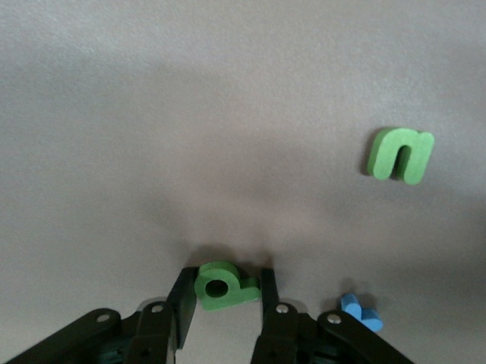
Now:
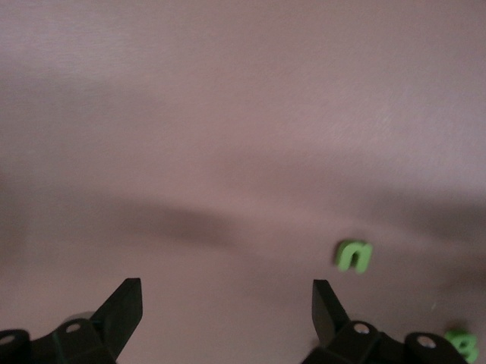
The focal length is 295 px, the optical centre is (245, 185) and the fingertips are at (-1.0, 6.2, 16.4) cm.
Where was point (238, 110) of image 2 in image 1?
out of view
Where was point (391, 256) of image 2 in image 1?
[466, 159]
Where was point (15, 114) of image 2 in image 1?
out of view
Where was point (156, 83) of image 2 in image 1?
out of view
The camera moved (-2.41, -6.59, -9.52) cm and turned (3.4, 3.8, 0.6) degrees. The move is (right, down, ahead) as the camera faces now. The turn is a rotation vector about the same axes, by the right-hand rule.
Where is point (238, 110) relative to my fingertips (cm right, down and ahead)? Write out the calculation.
Same point in image 1: out of view, so can't triangulate
Depth ≈ 20.7 cm
Right of the camera = (x - centre x) × depth / focal length = (238 - 245) × 20.7 / 295 = -0.5 cm
Down from the camera = (y - centre y) × depth / focal length = (110 - 185) × 20.7 / 295 = -5.3 cm
Offset = (right, down, depth) - fingertips = (-0.5, -5.3, 20.7) - (-1.0, 6.2, 16.4) = (0.5, -11.5, 4.3) cm
Would closing now pinch that exact spot? no
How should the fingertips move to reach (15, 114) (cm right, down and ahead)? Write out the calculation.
Same point in image 1: out of view, so can't triangulate
Depth ≈ 20.1 cm
Right of the camera = (x - centre x) × depth / focal length = (15 - 245) × 20.1 / 295 = -15.7 cm
Down from the camera = (y - centre y) × depth / focal length = (114 - 185) × 20.1 / 295 = -4.8 cm
Offset = (right, down, depth) - fingertips = (-15.7, -4.8, 20.1) - (-1.0, 6.2, 16.4) = (-14.7, -11.0, 3.7) cm
Would closing now pinch that exact spot? no
